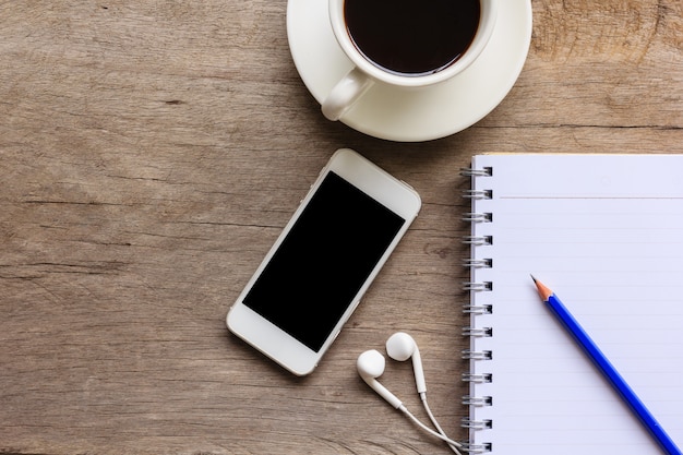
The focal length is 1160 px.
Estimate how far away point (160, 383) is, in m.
0.67
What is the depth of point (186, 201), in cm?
66.6
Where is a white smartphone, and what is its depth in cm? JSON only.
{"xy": [323, 262], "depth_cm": 66.0}
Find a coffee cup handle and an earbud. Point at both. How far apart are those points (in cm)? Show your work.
Coffee cup handle: at (346, 94), depth ≈ 59.4 cm
Earbud: at (406, 351), depth ≈ 65.1 cm
Gap in the image plane ≈ 14.2 cm
Depth gap = 65.1 − 59.4 = 5.7 cm
Total distance = √(gap in the image plane² + depth gap²) = √(14.2² + 5.7²) = 15.3 cm
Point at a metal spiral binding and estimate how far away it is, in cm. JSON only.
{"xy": [478, 309], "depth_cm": 65.2}
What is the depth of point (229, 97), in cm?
66.4
